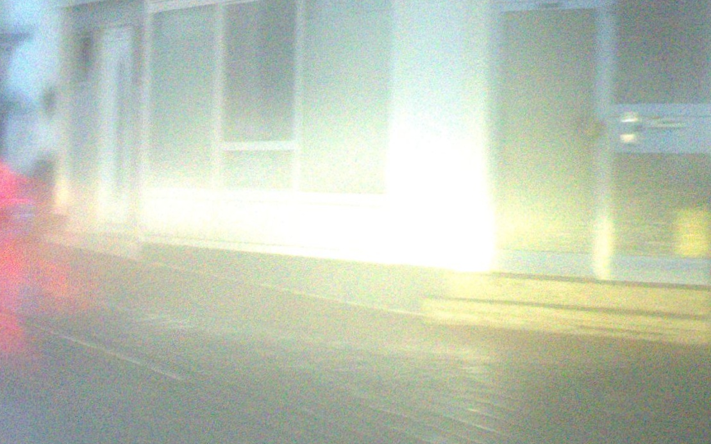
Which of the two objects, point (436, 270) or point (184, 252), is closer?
point (436, 270)

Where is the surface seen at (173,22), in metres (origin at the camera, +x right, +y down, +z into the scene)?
(-1.72, -1.87, 20.69)

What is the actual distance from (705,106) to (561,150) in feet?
4.99

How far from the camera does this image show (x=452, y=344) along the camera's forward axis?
15.0 m

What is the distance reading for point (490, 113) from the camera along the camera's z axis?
1573cm

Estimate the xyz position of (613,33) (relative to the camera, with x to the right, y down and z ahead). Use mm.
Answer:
(1841, -1332, 15608)

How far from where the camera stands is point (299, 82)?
1850 centimetres

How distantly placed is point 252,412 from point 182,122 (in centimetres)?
953

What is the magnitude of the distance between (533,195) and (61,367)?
3.88 m

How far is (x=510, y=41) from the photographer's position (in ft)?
51.7

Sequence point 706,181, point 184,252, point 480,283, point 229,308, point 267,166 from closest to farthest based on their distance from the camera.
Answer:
point 706,181, point 480,283, point 229,308, point 267,166, point 184,252

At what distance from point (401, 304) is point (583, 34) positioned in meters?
2.50

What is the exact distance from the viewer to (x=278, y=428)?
11.1 m

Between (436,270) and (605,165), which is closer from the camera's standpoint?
(605,165)

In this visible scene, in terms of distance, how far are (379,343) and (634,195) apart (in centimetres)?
202

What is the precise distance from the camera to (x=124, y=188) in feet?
73.9

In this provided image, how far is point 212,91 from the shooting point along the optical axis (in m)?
19.7

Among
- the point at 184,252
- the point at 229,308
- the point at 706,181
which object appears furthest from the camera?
the point at 184,252

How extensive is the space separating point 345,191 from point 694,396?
6.55 metres

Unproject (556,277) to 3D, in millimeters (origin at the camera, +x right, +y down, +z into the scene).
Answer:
(1404, 388, 15354)

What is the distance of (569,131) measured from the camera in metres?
15.6

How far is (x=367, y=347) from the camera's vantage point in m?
15.0

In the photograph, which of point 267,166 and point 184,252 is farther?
point 184,252
